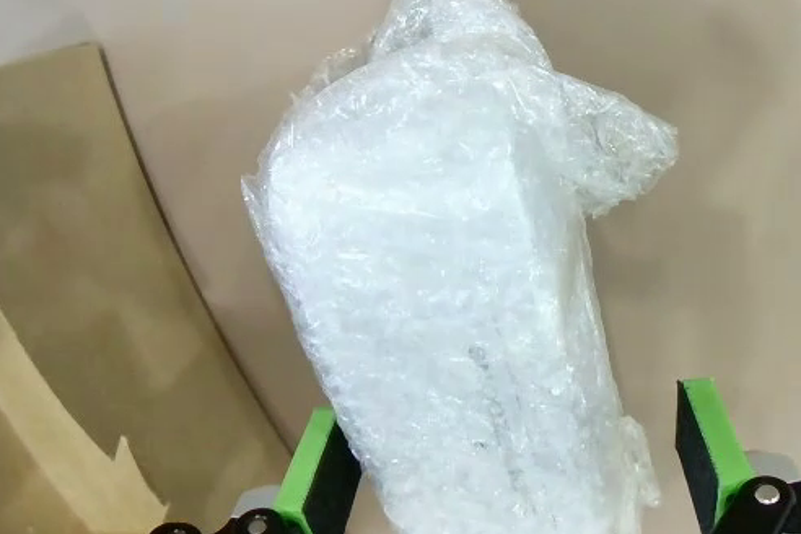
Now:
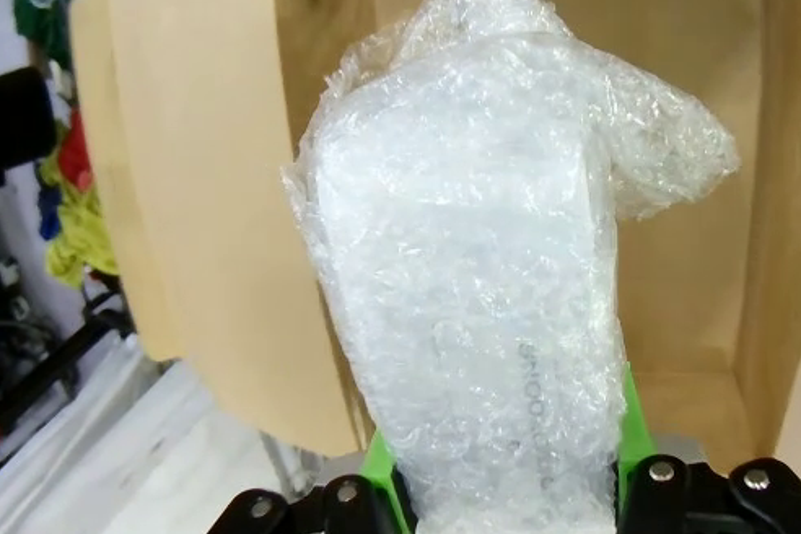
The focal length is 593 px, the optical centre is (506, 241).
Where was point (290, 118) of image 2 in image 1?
out of view
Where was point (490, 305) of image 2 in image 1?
moved
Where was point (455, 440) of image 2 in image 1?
moved
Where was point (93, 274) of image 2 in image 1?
hidden
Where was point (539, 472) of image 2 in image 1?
moved
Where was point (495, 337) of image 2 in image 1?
moved
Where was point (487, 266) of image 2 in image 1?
moved
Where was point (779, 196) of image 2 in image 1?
[198, 403]
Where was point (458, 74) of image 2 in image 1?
moved
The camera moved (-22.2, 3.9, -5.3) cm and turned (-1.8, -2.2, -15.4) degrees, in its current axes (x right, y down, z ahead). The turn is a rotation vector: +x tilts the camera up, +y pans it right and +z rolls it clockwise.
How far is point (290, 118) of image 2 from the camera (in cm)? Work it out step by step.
Same point in image 1: out of view, so can't triangulate
Depth by eye ≈ 19.7 cm
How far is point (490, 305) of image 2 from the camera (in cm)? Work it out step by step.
Same point in image 1: it moved, so can't triangulate
Depth by eye ≈ 9.7 cm
